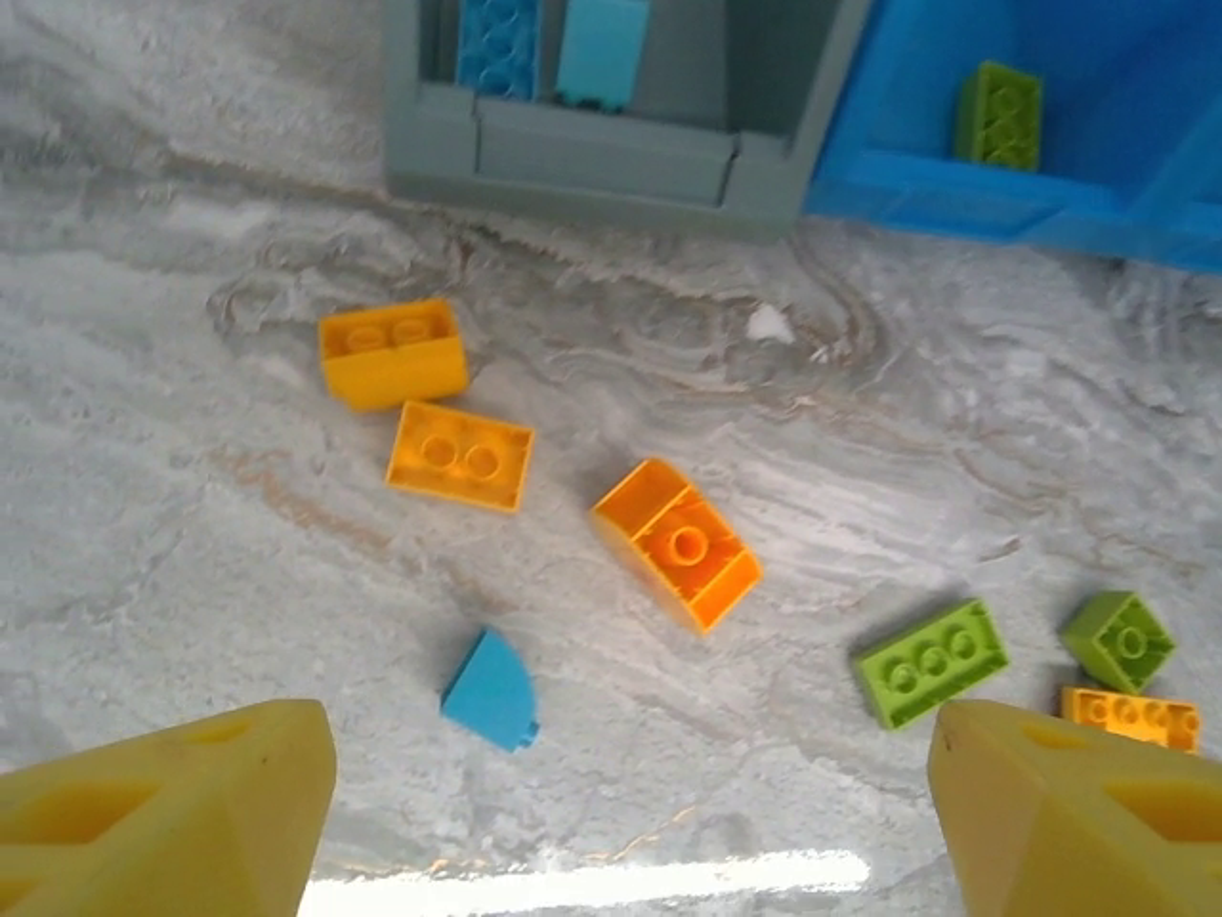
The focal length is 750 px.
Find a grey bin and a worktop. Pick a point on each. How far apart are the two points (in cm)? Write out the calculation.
Grey bin: pixel (573, 163), depth ≈ 26.4 cm
Worktop: pixel (993, 440), depth ≈ 34.7 cm
Difference in the image plane ≈ 21.3 cm
Depth difference = 34.7 − 26.4 = 8.3 cm
Distance = √(difference in the image plane² + depth difference²) = √(21.3² + 8.3²) = 22.9 cm
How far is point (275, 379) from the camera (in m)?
0.28
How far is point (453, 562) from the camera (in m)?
0.29
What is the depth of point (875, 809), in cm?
30.8
